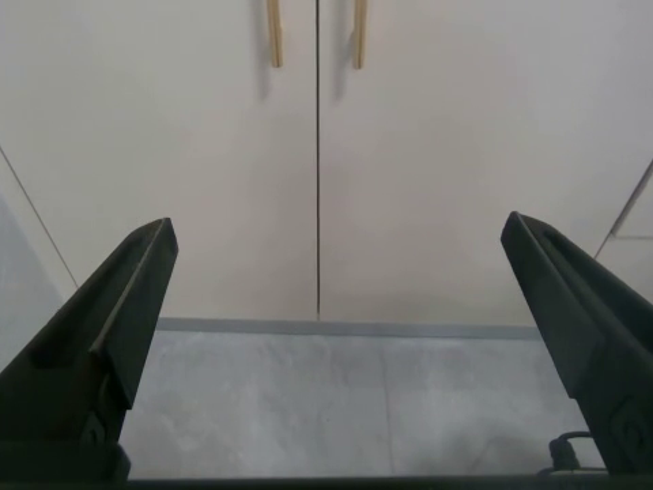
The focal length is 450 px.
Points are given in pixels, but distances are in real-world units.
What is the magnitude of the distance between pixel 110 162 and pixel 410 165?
0.369 meters

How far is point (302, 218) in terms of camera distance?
598 mm

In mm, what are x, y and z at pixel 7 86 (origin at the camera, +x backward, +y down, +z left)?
(-473, -177, 356)

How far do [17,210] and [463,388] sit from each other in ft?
2.485

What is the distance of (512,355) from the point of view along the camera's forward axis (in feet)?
2.709

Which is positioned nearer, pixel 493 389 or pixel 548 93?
pixel 548 93

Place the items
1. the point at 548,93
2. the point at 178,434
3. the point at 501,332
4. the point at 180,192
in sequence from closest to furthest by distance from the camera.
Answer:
the point at 548,93 → the point at 180,192 → the point at 178,434 → the point at 501,332

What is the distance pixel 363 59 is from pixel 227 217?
0.271 meters

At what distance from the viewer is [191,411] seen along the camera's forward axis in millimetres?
736

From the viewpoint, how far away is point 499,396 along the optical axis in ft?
2.520

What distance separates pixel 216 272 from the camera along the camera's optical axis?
669mm

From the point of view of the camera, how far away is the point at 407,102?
48.5 centimetres

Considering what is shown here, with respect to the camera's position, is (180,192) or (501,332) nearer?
(180,192)

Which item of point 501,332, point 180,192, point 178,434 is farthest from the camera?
point 501,332

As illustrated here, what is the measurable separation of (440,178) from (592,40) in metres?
0.203

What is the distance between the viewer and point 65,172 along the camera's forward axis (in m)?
0.548

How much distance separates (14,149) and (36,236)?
0.489ft

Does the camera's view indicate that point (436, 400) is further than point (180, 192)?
Yes

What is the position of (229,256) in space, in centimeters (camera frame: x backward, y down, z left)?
(-64.7, 1.7, 14.5)

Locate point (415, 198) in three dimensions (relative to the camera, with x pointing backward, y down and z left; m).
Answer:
(-0.572, -0.060, -0.112)

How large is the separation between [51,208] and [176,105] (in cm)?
25.6

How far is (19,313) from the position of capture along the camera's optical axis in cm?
61.1

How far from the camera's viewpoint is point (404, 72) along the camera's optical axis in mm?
463
